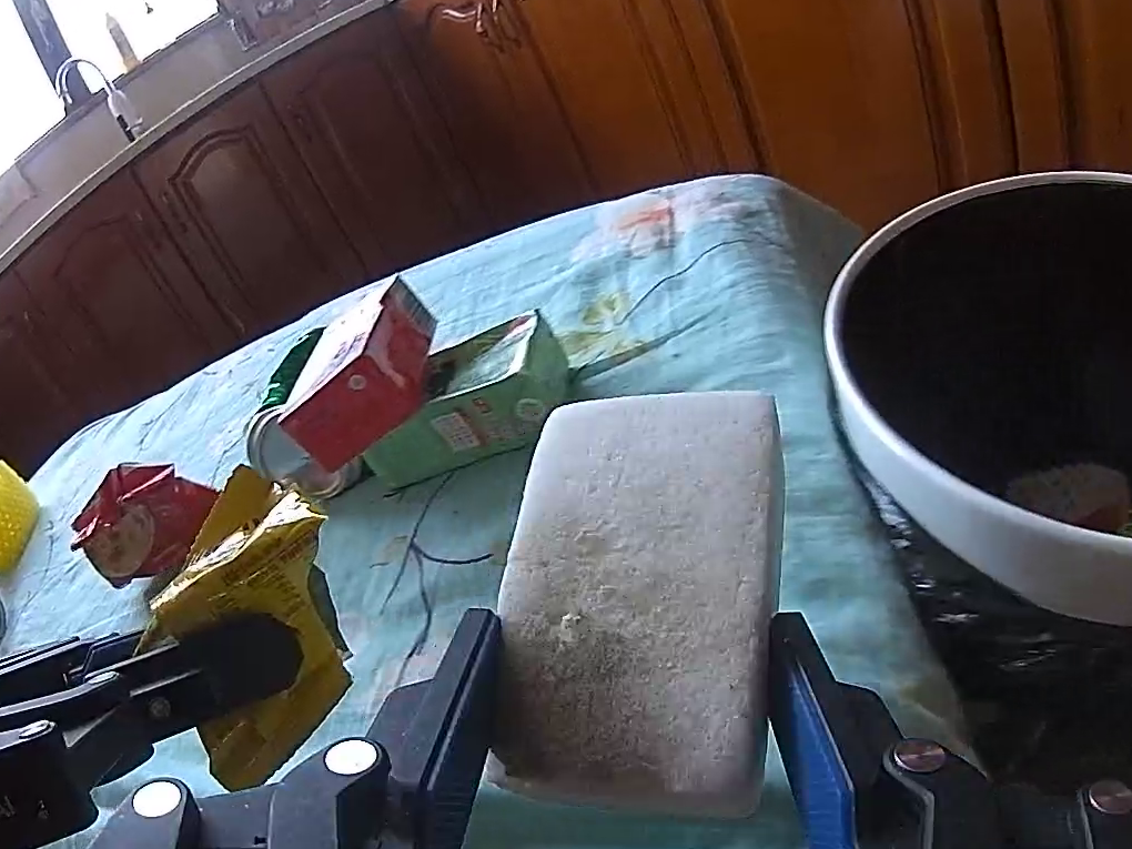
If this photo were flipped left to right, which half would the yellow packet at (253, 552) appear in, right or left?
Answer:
Right.
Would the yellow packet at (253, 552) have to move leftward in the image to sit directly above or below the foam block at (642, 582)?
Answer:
No.
